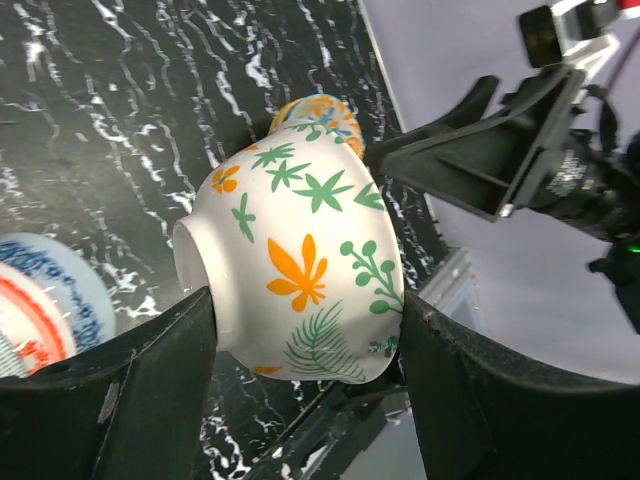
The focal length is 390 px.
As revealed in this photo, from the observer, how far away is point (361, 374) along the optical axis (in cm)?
14.7

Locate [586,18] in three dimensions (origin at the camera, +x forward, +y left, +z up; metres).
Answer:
(0.248, -0.175, 0.144)

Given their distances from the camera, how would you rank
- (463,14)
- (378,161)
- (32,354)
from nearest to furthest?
(32,354) → (378,161) → (463,14)

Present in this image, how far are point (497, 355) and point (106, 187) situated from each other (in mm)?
383

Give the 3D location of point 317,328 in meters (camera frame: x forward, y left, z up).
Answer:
(0.129, -0.002, -0.028)

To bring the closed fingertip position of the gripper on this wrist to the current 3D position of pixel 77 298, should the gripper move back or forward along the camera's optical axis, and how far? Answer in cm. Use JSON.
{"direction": "forward", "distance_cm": 11.2}

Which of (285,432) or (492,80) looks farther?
(285,432)

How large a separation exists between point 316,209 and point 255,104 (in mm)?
393

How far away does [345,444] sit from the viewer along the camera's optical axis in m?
0.570

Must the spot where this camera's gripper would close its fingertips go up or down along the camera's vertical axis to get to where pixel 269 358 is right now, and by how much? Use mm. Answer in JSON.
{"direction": "down", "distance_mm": 22}

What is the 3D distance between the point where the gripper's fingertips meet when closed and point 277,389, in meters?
0.388

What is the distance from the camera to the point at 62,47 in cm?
35.0

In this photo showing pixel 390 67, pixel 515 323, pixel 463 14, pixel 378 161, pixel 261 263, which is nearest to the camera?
pixel 261 263

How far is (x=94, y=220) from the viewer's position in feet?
1.201

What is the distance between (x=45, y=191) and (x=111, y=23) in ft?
0.577

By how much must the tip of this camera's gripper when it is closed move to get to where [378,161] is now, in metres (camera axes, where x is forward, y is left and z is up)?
(0.146, -0.051, 0.080)

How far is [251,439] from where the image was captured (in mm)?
471

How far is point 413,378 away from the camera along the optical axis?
116 millimetres

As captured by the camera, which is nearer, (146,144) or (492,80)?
(492,80)

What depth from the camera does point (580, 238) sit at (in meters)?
0.627

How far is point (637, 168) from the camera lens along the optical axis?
0.851 ft

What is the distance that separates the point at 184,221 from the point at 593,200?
28.2 centimetres

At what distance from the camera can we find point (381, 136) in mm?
630

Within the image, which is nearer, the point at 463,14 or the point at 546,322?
the point at 463,14

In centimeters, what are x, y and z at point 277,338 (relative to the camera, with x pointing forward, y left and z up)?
(13.1, 1.2, -3.2)

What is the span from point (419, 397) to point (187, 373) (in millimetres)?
64

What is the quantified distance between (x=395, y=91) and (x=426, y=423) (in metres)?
0.641
